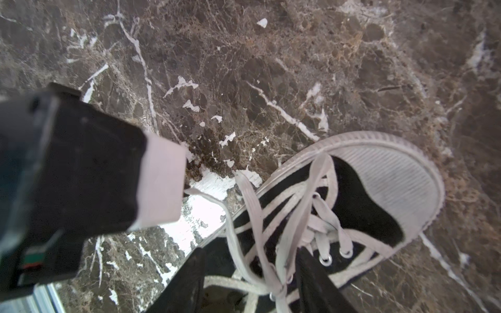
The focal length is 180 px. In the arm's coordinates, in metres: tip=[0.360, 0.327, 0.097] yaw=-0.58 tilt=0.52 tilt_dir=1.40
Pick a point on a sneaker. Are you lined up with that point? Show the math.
Sneaker: at (353, 197)
Going straight down, the gripper lands at: (255, 238)
Error right in the picture ≈ 0.068 m
Error up in the picture ≈ 0.023 m
Picture right, in the arm's axes = (cos(yaw), sin(yaw)) = (cos(-0.58), sin(-0.58)) = (0.836, -0.548)
Picture up, in the arm's axes = (-sin(yaw), cos(yaw)) = (0.548, 0.836)
Move = error right × picture right + error up × picture up = 0.068 × (0.836, -0.548) + 0.023 × (0.548, 0.836) = (0.069, -0.018) m
Goal = tip + move = (0.360, 0.327) + (0.069, -0.018) = (0.429, 0.309) m
Distance to move = √(0.069² + (-0.018)²) = 0.071 m
Lined up (within 0.02 m)? 0.071 ≥ 0.02, so no
